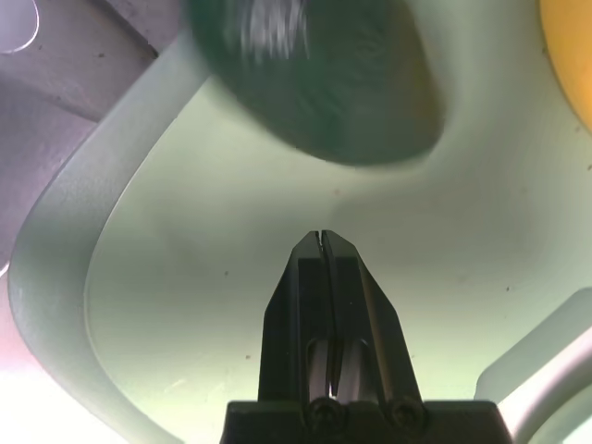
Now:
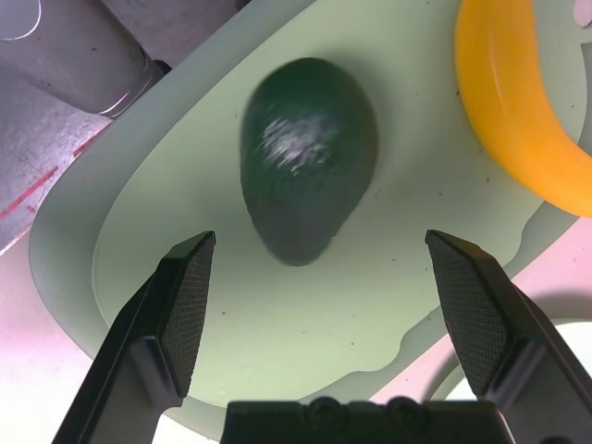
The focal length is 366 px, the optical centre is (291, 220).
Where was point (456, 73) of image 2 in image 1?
[541, 23]
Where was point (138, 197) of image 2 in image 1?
[131, 219]
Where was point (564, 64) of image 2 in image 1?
out of view
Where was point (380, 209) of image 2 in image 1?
[440, 216]
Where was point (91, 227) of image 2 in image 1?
[79, 258]
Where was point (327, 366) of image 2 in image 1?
hidden
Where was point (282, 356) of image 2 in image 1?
hidden
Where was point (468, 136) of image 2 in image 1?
[560, 110]
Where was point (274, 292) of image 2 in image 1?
hidden
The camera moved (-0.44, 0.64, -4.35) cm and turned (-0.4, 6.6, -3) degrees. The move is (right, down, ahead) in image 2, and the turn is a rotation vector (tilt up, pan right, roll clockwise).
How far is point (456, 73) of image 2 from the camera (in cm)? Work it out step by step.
Match in image 1: (541, 23)
Lens distortion: small
With the camera's turn undone = (541, 23) rotated by (0.4, -6.6, 3) degrees = (493, 45)
Parallax in x = 493 - 456 = 37 px
Pixels from centre = 493 - 291 = 202 px
Depth = (focal length × move right - pixels from centre × move ahead) / parallax = (366 × (-0.44) - 202 × (-4.35)) / 37 = (-161.04 - (-878.7)) / 37 = 717.66 / 37 = 19.4 cm
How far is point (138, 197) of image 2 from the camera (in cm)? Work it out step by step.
Match in image 1: (131, 219)
Lens distortion: small
With the camera's turn undone = (131, 219) rotated by (0.4, -6.6, 3) degrees = (78, 206)
Parallax in x = 78 - 138 = -60 px
Pixels from centre = 78 - 291 = -213 px
Depth = (focal length × move right - pixels from centre × move ahead) / parallax = (366 × (-0.44) - (-213) × (-4.35)) / (-60) = (-161.04 - 926.55) / (-60) = -1087.59 / (-60) = 18.1 cm
